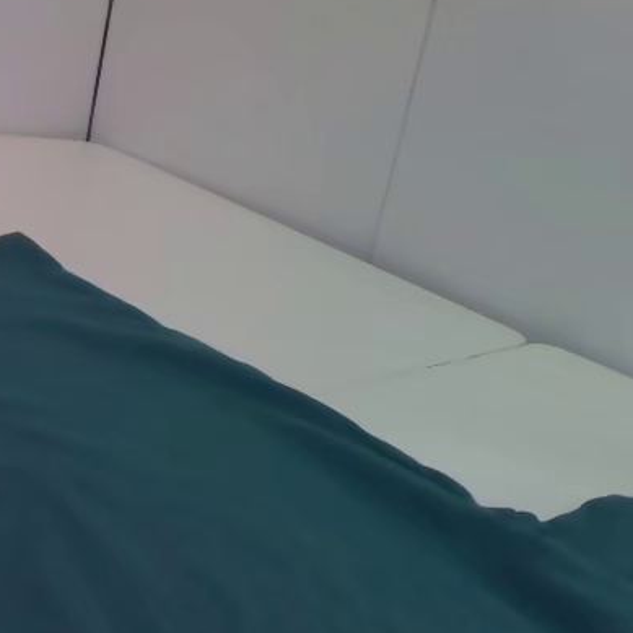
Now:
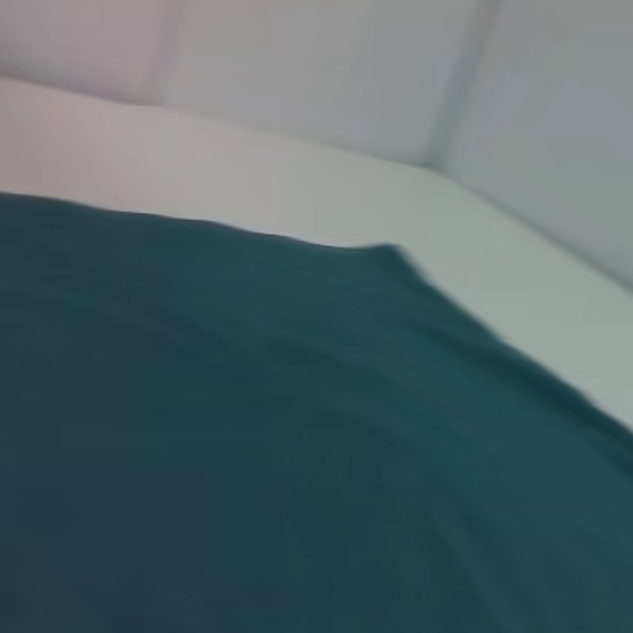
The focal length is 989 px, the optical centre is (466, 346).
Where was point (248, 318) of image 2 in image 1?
out of view
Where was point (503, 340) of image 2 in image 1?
[165, 322]
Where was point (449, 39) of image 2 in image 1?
out of view
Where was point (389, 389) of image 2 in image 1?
[1, 409]
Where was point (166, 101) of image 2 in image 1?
out of view
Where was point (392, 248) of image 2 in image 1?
[22, 237]
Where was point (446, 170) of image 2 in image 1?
[104, 139]
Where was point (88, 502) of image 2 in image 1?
out of view
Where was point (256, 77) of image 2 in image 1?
out of view
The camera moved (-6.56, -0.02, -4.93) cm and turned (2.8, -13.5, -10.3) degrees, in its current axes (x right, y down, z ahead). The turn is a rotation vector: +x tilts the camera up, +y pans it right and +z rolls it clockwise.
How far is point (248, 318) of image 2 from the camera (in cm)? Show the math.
In image 1: out of view, so can't triangulate
Estimated depth ≈ 58.8 cm
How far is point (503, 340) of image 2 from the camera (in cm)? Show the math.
In image 1: (165, 322)
Lens distortion: small
Without the rotation = (165, 322) rotated by (-2.8, 13.5, 10.3) degrees = (410, 340)
Parallax in x = 410 - 503 = -93 px
Pixels from centre = 410 - 466 = -56 px
Depth = (focal length × move right - pixels from centre × move ahead) / parallax = (989 × (-6.56) - (-56) × (-4.93)) / (-93) = (-6487.84 - 276.08) / (-93) = -6763.92 / (-93) = 72.7 cm
